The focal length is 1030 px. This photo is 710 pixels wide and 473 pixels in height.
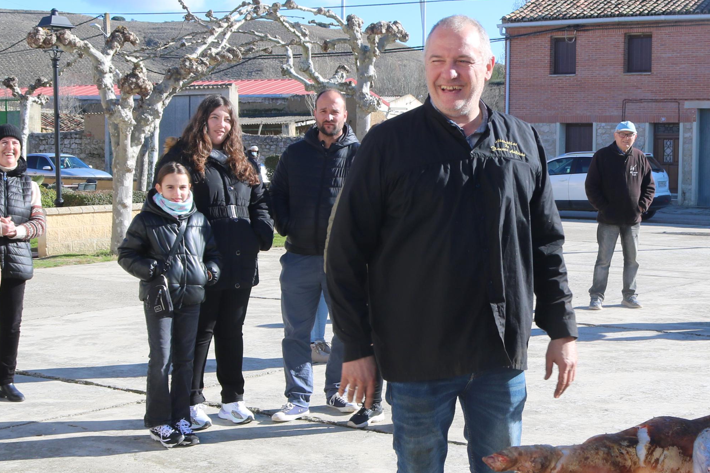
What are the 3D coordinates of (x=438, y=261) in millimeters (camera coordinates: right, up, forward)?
(255, -77, 3130)

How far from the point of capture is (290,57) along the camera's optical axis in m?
27.1

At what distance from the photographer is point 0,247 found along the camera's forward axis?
6.43 metres

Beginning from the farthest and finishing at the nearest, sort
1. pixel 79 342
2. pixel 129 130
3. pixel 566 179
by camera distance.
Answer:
pixel 566 179
pixel 129 130
pixel 79 342

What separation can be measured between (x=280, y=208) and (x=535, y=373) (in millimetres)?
2132

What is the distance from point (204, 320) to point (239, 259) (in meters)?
0.40

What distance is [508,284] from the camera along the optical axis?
3.19 metres

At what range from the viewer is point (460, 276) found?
3.12 m

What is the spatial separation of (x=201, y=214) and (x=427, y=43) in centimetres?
279

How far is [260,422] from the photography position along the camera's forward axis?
5994 mm

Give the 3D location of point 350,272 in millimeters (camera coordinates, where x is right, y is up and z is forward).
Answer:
(-11, -112, 3188)

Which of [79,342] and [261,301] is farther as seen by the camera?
[261,301]

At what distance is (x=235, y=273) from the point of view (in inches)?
231

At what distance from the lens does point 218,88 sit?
39.3 m

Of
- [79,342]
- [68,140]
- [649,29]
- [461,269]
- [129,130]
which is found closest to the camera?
[461,269]

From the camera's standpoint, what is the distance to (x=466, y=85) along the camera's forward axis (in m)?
3.16

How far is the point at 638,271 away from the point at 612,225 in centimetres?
285

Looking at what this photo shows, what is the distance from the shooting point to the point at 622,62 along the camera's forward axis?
1204 inches

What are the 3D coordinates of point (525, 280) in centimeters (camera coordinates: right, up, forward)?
(55, -14, 328)

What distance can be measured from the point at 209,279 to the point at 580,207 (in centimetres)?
2033

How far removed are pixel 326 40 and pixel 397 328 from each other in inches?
857

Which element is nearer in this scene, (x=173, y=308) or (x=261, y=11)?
(x=173, y=308)
